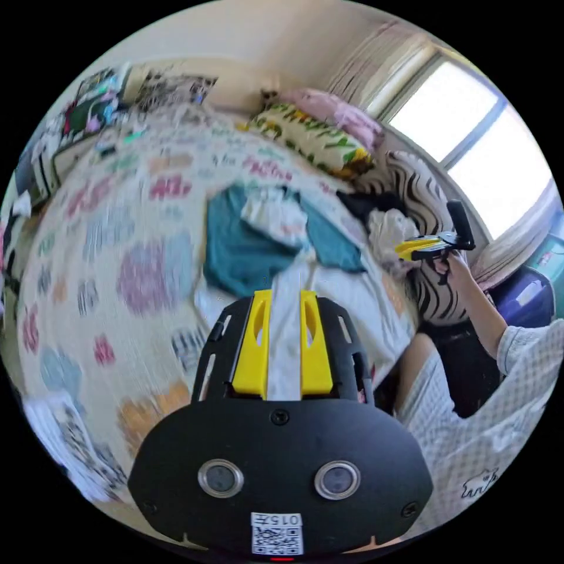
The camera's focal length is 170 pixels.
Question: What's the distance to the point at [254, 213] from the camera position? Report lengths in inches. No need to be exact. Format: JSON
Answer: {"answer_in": 15}

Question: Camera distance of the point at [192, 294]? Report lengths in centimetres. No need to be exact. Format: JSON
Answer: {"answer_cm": 25}

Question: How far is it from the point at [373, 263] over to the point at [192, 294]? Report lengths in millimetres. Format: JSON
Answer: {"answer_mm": 560}

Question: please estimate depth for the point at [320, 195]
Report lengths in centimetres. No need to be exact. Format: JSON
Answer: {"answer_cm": 60}

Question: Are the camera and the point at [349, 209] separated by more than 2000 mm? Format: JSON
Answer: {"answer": false}

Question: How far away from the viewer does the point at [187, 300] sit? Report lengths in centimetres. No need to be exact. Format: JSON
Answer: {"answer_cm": 24}

